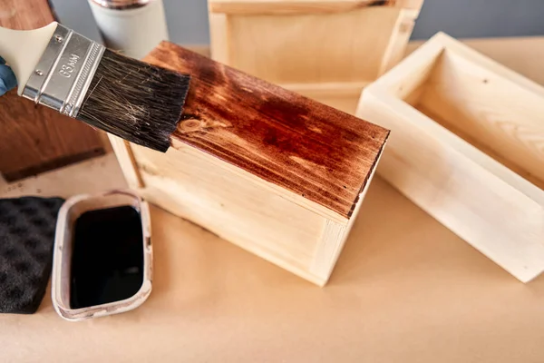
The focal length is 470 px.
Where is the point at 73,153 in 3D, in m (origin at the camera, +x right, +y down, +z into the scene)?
(-0.28, -0.04, 0.65)

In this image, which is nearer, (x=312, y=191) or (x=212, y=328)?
(x=312, y=191)

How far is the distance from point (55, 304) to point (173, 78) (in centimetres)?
28

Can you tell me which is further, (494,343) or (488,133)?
(488,133)

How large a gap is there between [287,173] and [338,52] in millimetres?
291

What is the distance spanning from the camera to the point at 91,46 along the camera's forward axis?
474 mm

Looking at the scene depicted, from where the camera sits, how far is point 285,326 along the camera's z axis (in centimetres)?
55

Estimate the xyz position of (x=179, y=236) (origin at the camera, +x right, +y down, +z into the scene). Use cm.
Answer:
(-12, 7, 61)

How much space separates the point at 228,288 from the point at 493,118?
0.42 meters

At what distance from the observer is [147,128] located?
48 cm

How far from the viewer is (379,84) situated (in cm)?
57

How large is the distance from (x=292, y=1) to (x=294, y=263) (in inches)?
12.7

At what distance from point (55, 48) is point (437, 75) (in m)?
0.48

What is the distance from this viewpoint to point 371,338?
1.78 feet

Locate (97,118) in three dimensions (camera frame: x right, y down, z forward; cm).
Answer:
(-17, -6, 46)

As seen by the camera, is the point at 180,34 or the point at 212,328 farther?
the point at 180,34

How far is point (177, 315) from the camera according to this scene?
0.55 metres

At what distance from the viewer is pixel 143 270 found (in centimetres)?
57

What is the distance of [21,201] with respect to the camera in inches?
24.1

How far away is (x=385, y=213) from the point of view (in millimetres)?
639

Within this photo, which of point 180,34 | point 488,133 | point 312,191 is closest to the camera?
point 312,191

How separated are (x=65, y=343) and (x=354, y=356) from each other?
33 centimetres

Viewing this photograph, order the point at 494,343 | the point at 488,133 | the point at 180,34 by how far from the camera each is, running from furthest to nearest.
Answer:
the point at 180,34 > the point at 488,133 > the point at 494,343
